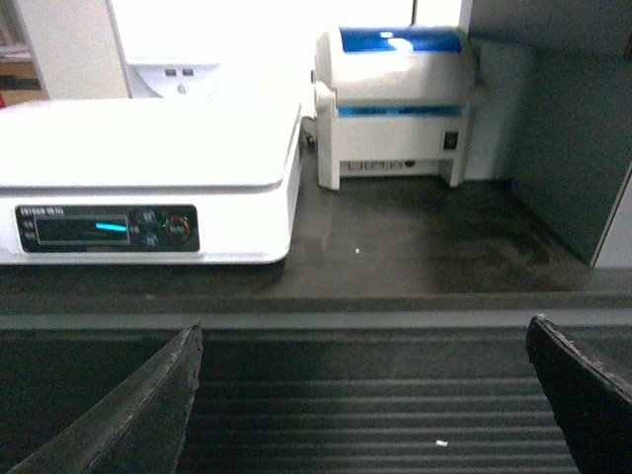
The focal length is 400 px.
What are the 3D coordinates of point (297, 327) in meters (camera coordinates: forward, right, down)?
(0.318, -0.019, 0.065)

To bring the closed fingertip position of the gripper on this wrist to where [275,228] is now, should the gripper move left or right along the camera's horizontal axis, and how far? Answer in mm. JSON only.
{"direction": "left", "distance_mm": 45}

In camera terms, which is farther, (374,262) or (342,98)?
(342,98)

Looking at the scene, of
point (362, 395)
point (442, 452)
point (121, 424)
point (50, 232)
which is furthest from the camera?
point (442, 452)

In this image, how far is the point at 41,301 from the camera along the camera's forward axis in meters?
0.304

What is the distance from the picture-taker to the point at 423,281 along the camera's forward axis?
0.321 metres

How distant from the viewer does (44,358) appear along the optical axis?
329 mm

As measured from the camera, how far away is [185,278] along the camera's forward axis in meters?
0.324

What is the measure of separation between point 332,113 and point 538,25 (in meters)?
0.205

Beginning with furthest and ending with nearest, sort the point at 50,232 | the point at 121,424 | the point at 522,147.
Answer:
the point at 522,147
the point at 50,232
the point at 121,424

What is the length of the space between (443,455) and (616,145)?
0.317 meters

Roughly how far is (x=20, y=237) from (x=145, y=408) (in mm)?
292

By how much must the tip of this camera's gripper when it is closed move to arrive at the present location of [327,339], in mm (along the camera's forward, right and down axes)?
(224, -5, 54)

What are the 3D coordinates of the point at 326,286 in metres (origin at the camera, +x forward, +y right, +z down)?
(0.317, 0.003, 0.033)

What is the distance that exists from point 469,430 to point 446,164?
0.957 ft

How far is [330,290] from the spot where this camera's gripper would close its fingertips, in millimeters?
212

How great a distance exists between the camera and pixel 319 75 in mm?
444

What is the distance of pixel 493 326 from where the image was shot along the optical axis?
325 millimetres

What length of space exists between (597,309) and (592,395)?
0.284 meters

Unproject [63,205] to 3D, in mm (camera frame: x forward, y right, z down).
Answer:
(287, -186, -29)

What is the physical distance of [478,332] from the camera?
0.328 meters

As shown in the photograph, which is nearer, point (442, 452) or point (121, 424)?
point (121, 424)

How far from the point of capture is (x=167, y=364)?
8.4 cm

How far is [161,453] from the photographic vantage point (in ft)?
0.266

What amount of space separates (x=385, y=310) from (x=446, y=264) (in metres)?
0.077

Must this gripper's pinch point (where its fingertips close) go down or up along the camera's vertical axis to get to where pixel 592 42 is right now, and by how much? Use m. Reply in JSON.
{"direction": "up", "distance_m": 0.140}

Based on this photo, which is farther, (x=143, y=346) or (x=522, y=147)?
(x=522, y=147)
